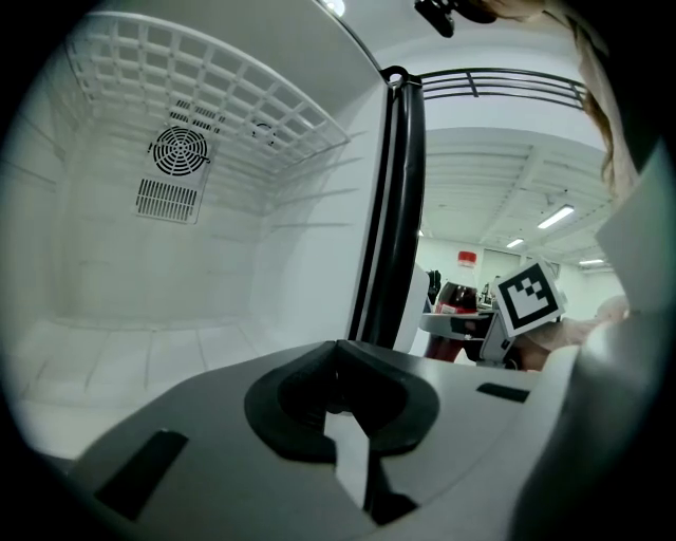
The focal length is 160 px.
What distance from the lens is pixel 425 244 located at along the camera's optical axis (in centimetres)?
508.0

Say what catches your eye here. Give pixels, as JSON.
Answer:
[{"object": "white wire shelf", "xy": [212, 95]}, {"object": "round fan vent", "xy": [175, 152]}]

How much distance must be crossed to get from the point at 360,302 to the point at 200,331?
24.0 cm

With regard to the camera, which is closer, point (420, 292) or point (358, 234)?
point (358, 234)

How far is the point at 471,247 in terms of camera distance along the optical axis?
4.376 m

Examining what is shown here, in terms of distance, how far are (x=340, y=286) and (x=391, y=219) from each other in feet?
0.290

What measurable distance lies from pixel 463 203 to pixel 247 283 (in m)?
4.079

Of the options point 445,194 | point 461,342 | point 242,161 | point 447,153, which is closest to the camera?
point 461,342

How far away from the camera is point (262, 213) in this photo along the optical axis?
0.893 ft

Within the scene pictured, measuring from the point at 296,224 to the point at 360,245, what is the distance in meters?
0.110

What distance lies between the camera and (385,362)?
0.073m

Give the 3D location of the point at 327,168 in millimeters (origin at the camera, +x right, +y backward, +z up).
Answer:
(-12, -191, 131)

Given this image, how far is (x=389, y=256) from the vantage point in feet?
0.511

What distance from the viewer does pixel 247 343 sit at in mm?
194

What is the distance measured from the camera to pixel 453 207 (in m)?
3.097

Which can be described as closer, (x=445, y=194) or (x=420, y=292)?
(x=420, y=292)

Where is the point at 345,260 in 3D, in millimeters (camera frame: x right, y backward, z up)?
(9, -168, 7)

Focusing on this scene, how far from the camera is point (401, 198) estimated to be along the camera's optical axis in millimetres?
151
